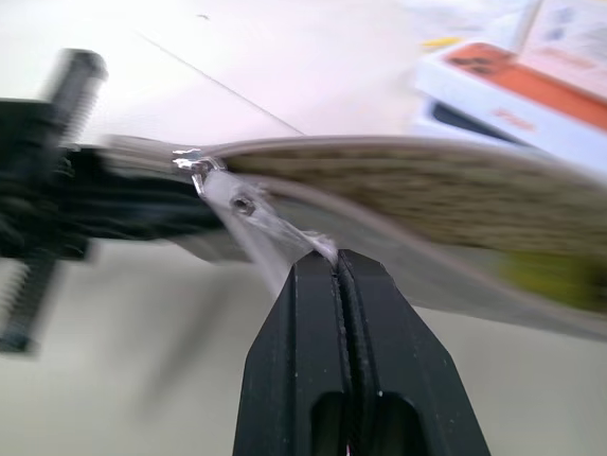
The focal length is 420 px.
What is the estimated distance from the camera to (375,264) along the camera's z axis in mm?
81

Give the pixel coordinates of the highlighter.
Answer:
[551, 275]

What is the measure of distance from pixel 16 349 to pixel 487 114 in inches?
12.95

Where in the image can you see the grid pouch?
(456, 195)

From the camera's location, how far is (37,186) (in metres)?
0.129

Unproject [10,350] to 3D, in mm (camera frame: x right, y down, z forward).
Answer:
(-93, 39, 128)

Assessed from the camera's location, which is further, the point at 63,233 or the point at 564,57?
the point at 564,57

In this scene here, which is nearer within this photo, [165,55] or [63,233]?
[63,233]

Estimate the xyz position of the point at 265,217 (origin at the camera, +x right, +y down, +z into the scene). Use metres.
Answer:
(-0.009, -0.002, 0.098)

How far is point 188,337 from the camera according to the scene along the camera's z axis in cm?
19.4

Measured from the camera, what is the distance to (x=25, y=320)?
13.1cm

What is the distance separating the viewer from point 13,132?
0.437 feet

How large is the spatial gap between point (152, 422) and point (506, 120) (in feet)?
1.006

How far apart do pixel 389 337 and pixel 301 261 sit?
0.026 m

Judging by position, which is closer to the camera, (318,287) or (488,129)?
(318,287)

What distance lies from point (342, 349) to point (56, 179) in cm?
11.9

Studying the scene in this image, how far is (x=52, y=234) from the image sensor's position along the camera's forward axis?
14.4cm

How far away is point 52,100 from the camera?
0.144 m

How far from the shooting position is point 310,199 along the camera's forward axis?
10.7cm
